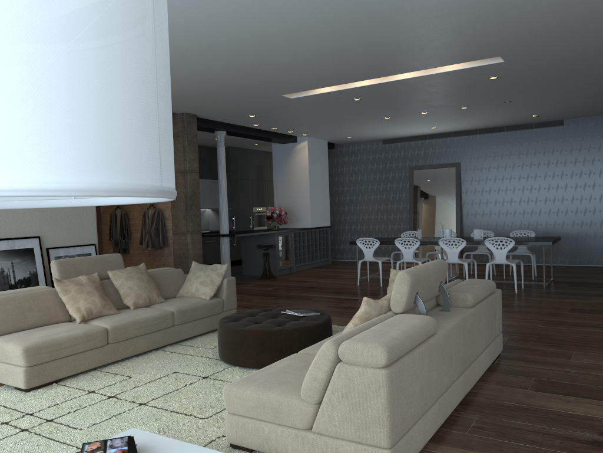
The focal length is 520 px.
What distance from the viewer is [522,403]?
11.4 ft

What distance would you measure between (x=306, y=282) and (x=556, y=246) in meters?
5.40

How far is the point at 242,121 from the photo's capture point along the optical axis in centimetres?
958

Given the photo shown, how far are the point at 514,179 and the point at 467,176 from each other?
100 cm

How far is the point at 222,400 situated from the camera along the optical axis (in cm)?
367

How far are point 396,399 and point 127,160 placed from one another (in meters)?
2.07

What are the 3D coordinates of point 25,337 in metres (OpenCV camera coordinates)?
(-2.23, 0.89, 4.21)

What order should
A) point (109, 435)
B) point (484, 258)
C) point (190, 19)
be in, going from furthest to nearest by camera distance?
point (484, 258)
point (190, 19)
point (109, 435)

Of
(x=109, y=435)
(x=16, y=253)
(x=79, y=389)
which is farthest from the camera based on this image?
(x=16, y=253)

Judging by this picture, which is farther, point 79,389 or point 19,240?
point 19,240

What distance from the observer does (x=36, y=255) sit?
20.6ft

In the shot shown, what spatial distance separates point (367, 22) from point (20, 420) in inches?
163

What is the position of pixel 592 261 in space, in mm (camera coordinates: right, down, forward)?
(5867, 707, 10543)

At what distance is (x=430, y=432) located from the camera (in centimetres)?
286

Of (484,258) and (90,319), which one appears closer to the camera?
(90,319)

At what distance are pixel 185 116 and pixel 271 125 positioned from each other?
2094 millimetres

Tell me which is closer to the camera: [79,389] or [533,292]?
[79,389]

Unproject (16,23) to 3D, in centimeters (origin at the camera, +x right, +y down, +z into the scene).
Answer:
(-33, -23, 60)

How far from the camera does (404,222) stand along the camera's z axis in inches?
496

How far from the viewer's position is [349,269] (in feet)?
37.5

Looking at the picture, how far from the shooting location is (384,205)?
12860 mm

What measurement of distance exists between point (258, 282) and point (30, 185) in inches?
368

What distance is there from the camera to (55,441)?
3.10 metres
